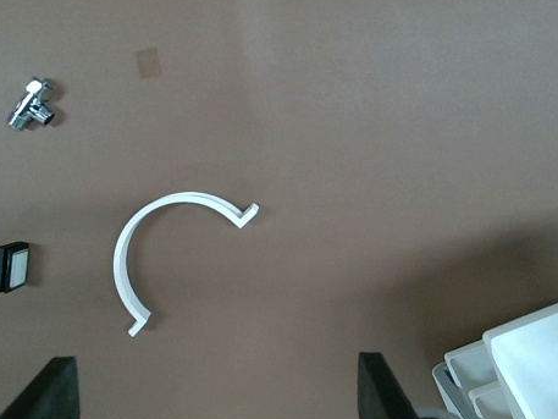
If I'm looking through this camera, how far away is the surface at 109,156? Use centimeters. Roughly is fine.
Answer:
around 50 centimeters
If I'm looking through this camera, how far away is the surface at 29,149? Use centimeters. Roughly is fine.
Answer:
around 50 centimeters
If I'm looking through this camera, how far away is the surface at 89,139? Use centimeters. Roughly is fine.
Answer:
around 50 centimeters
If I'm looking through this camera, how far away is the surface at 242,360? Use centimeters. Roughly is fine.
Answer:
around 55 centimeters
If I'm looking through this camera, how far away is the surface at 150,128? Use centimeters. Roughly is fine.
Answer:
around 50 centimeters
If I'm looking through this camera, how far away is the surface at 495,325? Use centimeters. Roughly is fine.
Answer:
around 55 centimeters
